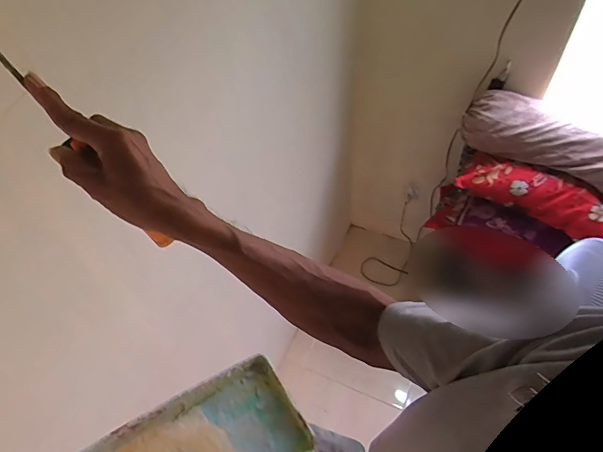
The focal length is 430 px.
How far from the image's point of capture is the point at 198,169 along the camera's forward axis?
7.063 ft

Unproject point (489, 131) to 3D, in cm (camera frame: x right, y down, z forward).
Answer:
(66.8, -33.8, 155.2)

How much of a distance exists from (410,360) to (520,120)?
139.1 cm

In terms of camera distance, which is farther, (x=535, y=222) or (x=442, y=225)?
(x=442, y=225)

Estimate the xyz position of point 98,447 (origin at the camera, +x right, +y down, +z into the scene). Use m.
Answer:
(-0.300, 0.327, 0.632)

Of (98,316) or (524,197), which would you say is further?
(524,197)

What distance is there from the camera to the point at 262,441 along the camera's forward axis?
0.657 metres

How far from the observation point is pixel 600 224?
1570 mm

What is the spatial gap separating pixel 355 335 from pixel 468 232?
4.940 feet

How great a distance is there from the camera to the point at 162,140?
205.6 centimetres

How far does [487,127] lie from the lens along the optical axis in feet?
5.065

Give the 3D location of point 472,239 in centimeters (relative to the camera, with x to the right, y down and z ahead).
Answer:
(72.6, 5.7, 184.4)

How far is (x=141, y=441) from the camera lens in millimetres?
685

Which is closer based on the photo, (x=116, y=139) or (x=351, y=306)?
(x=116, y=139)

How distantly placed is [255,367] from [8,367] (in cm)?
40.7

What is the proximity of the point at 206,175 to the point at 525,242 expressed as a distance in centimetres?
148.7

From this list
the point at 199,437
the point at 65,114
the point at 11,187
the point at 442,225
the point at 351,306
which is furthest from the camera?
the point at 442,225

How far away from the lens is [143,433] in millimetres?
677

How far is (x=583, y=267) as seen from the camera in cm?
137.7

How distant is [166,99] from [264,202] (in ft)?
2.280

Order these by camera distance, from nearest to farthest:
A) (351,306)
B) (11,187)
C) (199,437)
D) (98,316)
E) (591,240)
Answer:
1. (351,306)
2. (11,187)
3. (199,437)
4. (98,316)
5. (591,240)

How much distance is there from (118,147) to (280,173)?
1.783m

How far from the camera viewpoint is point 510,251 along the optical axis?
1.822 metres
